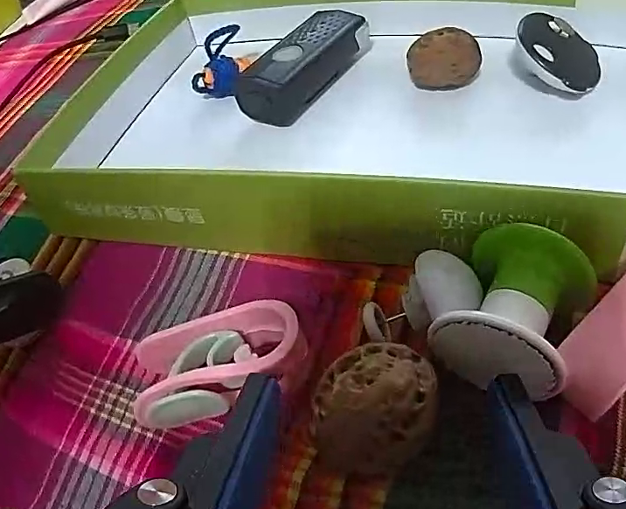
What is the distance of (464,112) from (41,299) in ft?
0.555

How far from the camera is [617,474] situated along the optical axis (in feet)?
0.345

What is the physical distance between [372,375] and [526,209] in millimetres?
57

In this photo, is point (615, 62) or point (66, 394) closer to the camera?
point (66, 394)

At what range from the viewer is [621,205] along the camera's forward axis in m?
0.114

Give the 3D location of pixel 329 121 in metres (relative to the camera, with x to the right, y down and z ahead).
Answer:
(0.006, -0.053, 0.212)

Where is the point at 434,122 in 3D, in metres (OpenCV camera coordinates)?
(0.046, -0.051, 0.199)

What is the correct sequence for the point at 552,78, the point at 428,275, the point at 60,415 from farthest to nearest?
the point at 552,78, the point at 60,415, the point at 428,275

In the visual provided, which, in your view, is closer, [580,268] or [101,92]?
[580,268]

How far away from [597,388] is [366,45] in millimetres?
199

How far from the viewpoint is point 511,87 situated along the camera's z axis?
0.205 m

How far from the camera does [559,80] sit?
0.183 m

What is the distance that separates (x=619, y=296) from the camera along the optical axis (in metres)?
0.111

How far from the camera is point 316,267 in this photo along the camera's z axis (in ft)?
0.542

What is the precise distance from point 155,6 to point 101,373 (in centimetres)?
29.7

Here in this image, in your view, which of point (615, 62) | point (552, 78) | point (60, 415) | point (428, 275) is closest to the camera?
point (428, 275)

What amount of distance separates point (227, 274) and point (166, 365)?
0.040 m

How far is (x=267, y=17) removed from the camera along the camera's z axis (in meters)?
0.259

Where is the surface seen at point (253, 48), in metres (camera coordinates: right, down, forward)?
(-0.033, -0.107, 0.268)

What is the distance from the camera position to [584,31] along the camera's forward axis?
21.3cm

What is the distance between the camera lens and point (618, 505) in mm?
67

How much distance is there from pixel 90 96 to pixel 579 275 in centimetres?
20.0
